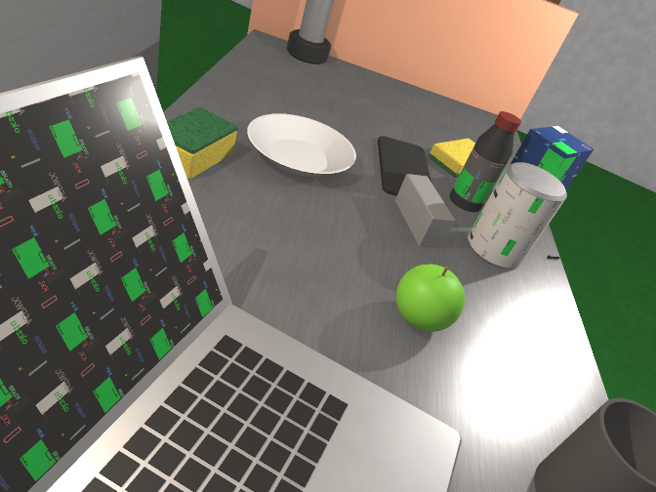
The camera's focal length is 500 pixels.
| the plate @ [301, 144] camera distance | 27 inches |
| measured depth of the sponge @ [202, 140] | 22 inches |
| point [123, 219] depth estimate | 13 inches |
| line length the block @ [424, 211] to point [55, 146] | 16 inches |
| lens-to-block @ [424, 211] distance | 23 inches |
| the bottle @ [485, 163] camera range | 25 inches |
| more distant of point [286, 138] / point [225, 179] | point [286, 138] |
